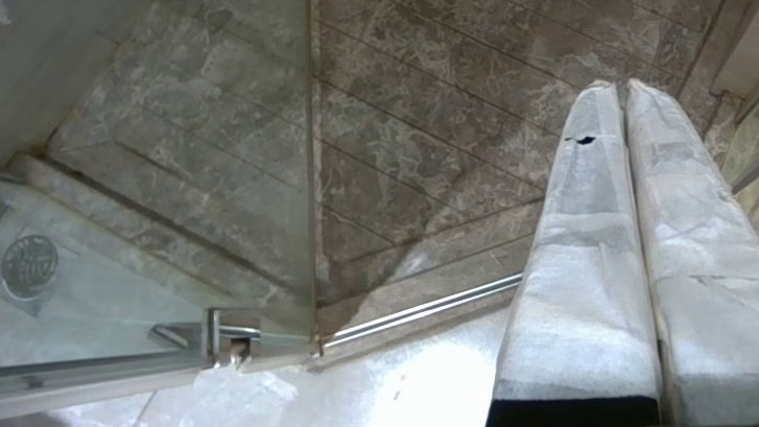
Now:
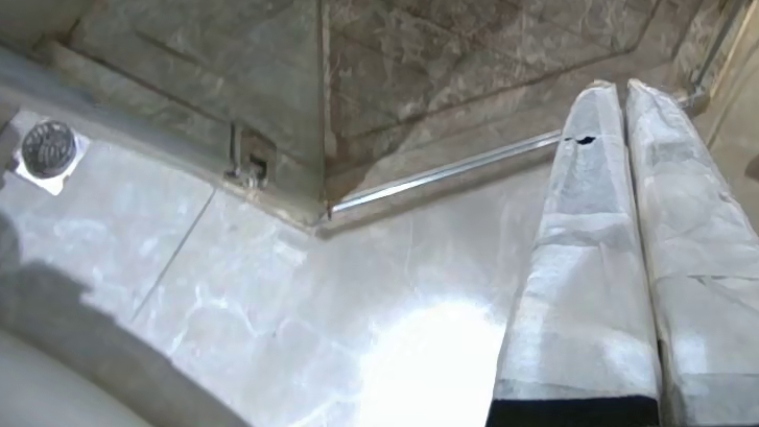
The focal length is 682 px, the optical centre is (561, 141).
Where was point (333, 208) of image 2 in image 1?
[325, 344]
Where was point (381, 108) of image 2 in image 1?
[376, 229]
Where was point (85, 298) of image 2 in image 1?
out of view
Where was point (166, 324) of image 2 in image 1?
out of view
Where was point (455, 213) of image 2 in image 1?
[453, 345]
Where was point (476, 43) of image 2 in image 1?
[476, 157]
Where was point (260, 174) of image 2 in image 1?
[242, 355]
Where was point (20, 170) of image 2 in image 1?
out of view
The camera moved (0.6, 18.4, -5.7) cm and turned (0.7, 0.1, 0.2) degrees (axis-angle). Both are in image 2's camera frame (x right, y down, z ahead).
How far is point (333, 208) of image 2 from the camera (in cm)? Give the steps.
In image 1: (325, 344)
Lens distortion: small
Without the rotation = (325, 344) rotated by (-0.7, -0.1, -0.2) degrees = (324, 354)
Disparity in y = 354 - 208 = 146 px
Pixels from centre = 354 - 141 = 213 px
Depth = (focal length × move down - pixels from centre × move ahead) / disparity = (682 × 18.4 - 213 × (-5.7)) / 146 = (12548.8 - (-1214.1)) / 146 = 13762.9 / 146 = 94.3 cm
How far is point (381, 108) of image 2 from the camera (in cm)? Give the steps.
In image 1: (376, 229)
Lens distortion: small
Without the rotation = (376, 229) rotated by (-0.7, -0.1, -0.2) degrees = (375, 238)
Disparity in y = 238 - 108 = 130 px
Pixels from centre = 238 - 141 = 97 px
Depth = (focal length × move down - pixels from centre × move ahead) / disparity = (682 × 18.4 - 97 × (-5.7)) / 130 = (12548.8 - (-552.9)) / 130 = 13101.7 / 130 = 100.8 cm
